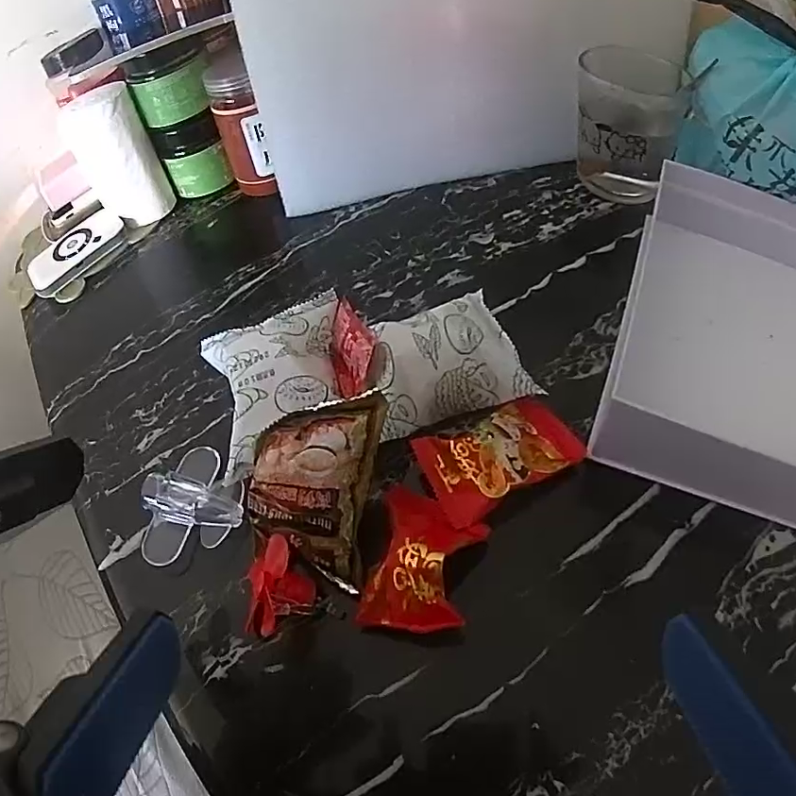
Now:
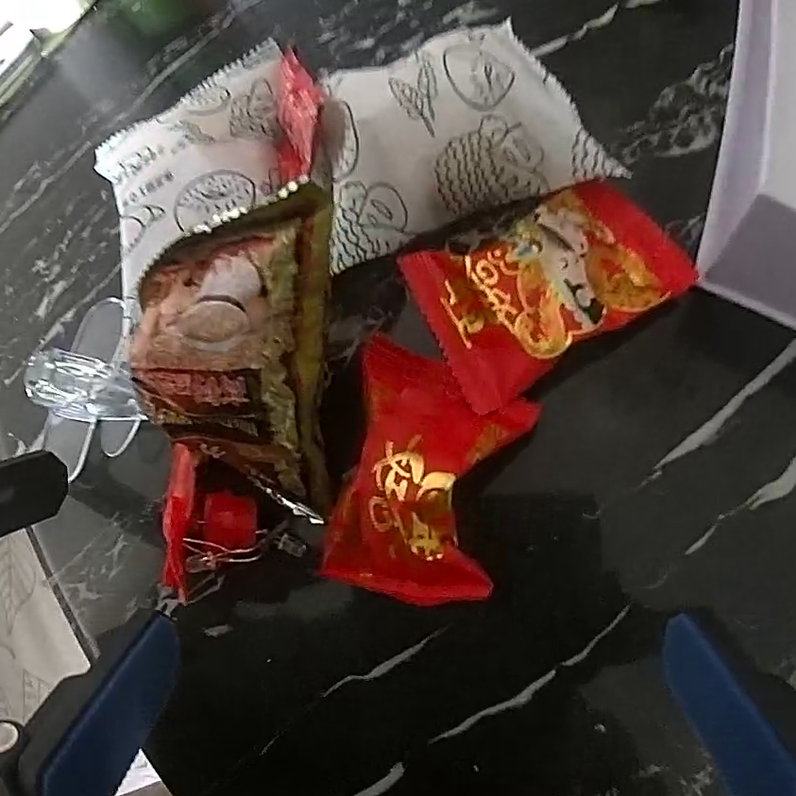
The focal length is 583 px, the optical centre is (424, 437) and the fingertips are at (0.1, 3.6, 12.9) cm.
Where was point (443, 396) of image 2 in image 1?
[435, 518]
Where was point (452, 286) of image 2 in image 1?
[441, 457]
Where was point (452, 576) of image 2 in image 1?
[442, 617]
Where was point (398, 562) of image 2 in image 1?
[407, 611]
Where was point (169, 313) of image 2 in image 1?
[287, 453]
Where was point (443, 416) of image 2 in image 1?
[436, 529]
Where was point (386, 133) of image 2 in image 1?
[409, 365]
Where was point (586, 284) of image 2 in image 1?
[519, 457]
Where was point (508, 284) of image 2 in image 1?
[474, 456]
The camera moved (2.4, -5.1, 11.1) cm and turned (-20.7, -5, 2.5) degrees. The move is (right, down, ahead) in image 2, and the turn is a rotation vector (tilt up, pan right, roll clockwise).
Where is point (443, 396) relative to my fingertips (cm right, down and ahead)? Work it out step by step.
Same point in image 1: (435, 518)
Lens distortion: small
Corrected for the turn = (435, 518) rotated by (20.7, 5, -2.5) degrees = (486, 303)
Disparity in y = 303 - 396 = -93 px
Pixels from centre = 303 - 437 = -134 px
Depth = (focal length * move down - pixels from centre * move ahead) / disparity = (583 * (-5.1) - (-134) * 11.1) / (-93) = (-2973.3 - (-1487.4)) / (-93) = -1485.9 / (-93) = 16.0 cm
Right of the camera = (x - centre x) * depth / focal length = (443 - 424) * 16.0 / 583 = 0.5 cm
Down from the camera = (y - centre y) * depth / focal length = (396 - 437) * 16.0 / 583 = -1.1 cm
Offset = (right, down, depth) - fingertips = (0.5, -1.1, 16.0) - (0.1, 3.6, 12.9) = (0.4, -4.7, 3.1) cm
Between the fingers? no
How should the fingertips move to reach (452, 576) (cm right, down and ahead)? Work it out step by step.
Same point in image 1: (442, 617)
Lens distortion: small
Corrected for the turn = (442, 617) rotated by (20.7, 5, -2.5) degrees = (495, 399)
Disparity in y = 399 - 576 = -177 px
Pixels from centre = 399 - 437 = -38 px
Depth = (focal length * move down - pixels from centre * move ahead) / disparity = (583 * (-5.1) - (-38) * 11.1) / (-177) = (-2973.3 - (-421.8)) / (-177) = -2551.5 / (-177) = 14.4 cm
Right of the camera = (x - centre x) * depth / focal length = (452 - 424) * 14.4 / 583 = 0.7 cm
Down from the camera = (y - centre y) * depth / focal length = (576 - 437) * 14.4 / 583 = 3.4 cm
Offset = (right, down, depth) - fingertips = (0.7, 3.4, 14.4) - (0.1, 3.6, 12.9) = (0.6, -0.2, 1.5) cm
Between the fingers? maybe
